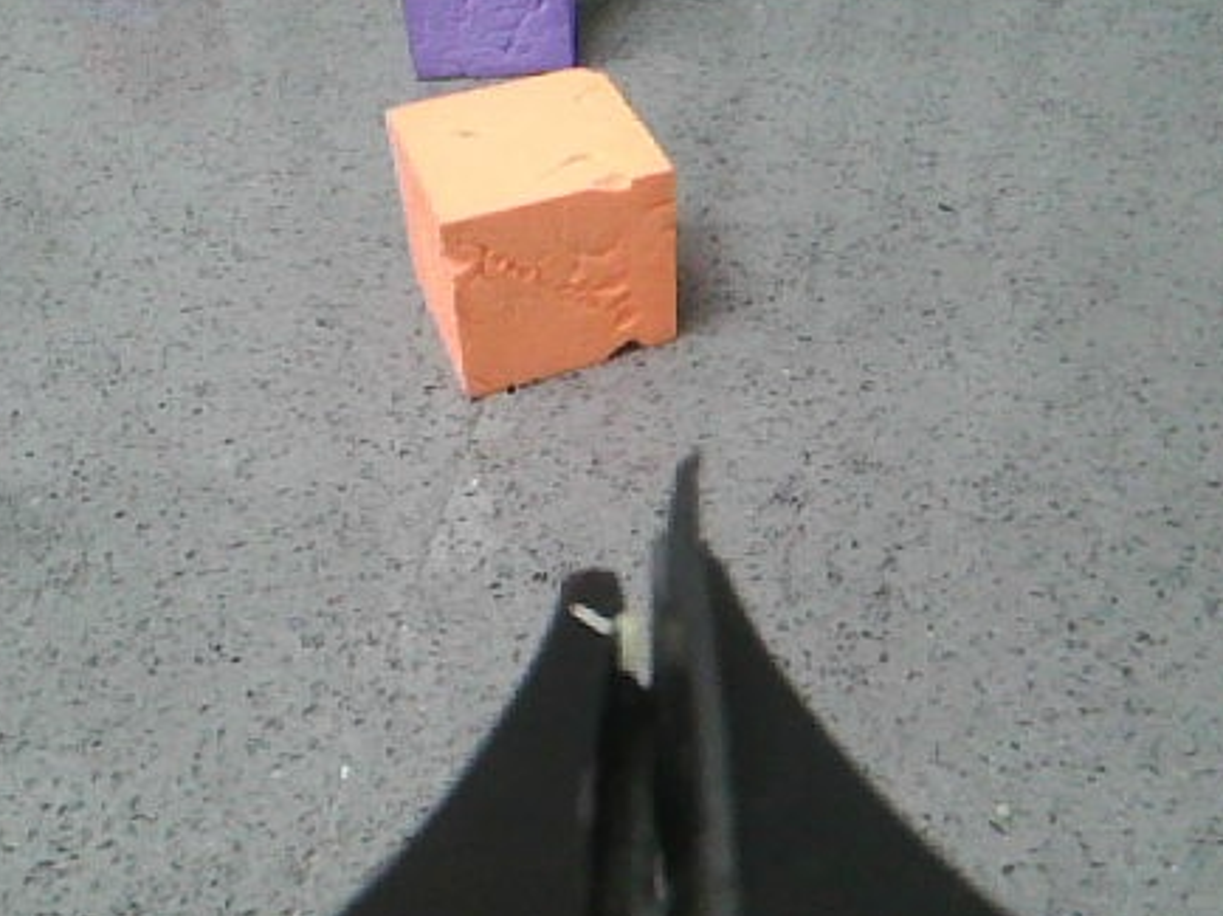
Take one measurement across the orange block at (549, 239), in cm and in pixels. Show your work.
Actual size ~ 8.0 cm
Edges: (510, 82), (580, 363)
Size in pixels = sqrt((580 - 510)**2 + (363 - 82)**2) = 290 px
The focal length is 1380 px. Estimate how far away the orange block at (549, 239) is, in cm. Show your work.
Distance = focal length * actual size / size in pixels = 1380 * 8.0 / 290 = 38.1 cm
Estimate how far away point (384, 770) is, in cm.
29.1
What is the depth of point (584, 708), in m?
0.089
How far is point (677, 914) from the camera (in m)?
0.094
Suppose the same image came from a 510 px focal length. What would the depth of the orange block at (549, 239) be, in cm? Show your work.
Distance = focal length * actual size / size in pixels = 510 * 8.0 / 290 = 14.1 cm
